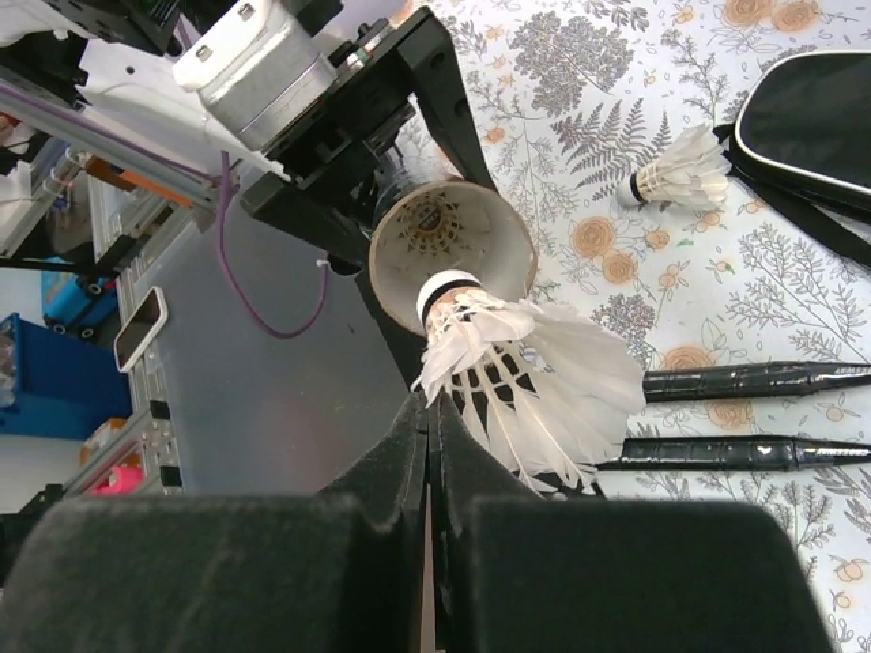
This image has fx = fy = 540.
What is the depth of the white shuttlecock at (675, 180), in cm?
42.4
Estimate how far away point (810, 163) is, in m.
0.379
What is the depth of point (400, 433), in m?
0.108
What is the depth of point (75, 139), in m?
0.670
